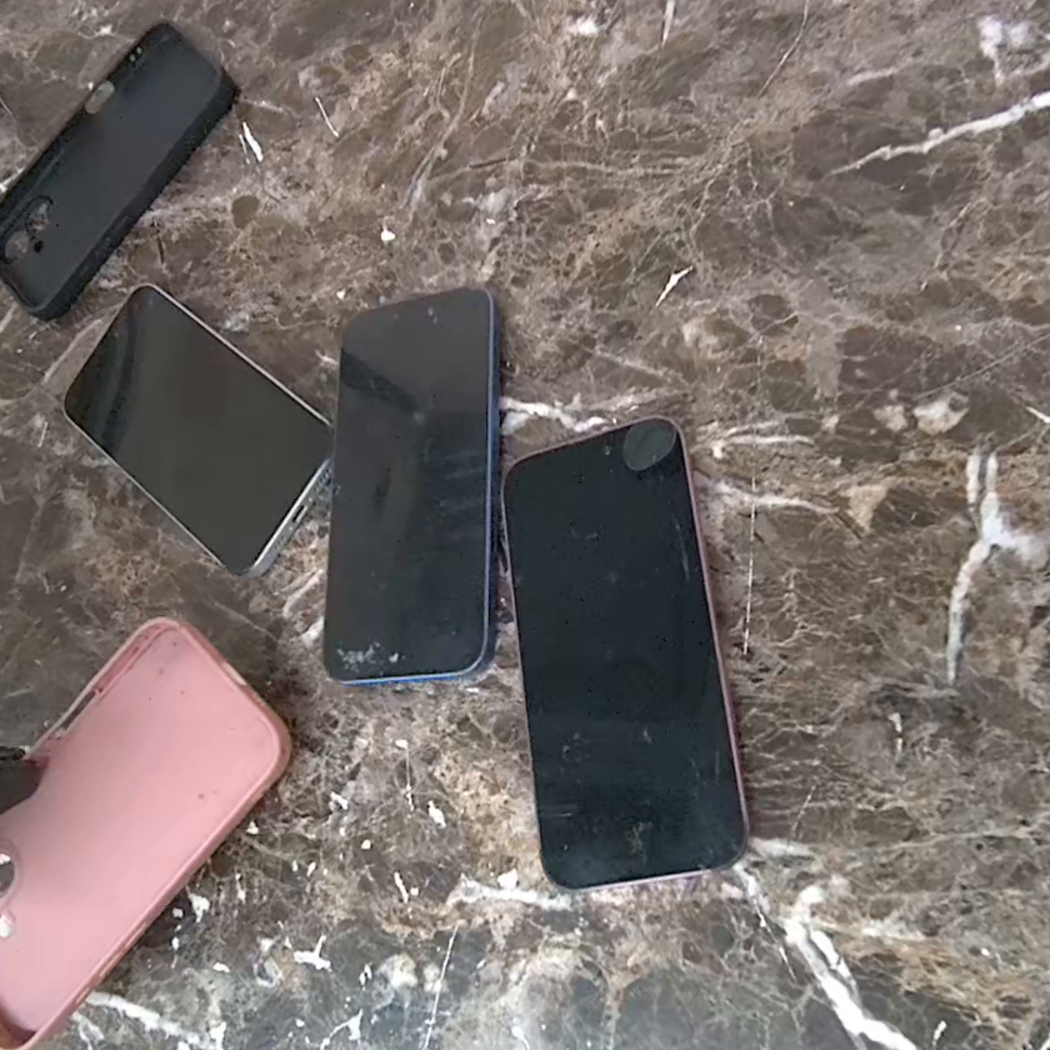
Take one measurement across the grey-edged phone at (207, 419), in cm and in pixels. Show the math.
Real size ≈ 7.0 cm
Edge pixels: (148, 495), (252, 362)
Size in pixels = √((252 − 148)² + (495 − 362)²) = 169 px
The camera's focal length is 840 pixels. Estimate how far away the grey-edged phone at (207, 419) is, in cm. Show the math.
Distance from the camera = focal length × real size ÷ size in pixels = 840 × 7.0 ÷ 169 = 34.8 cm
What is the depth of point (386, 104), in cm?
37.9
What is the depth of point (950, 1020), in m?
0.237
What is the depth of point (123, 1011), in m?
0.323
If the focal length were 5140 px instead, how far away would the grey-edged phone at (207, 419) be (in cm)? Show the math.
Distance from the camera = focal length × real size ÷ size in pixels = 5140 × 7.0 ÷ 169 = 212.9 cm
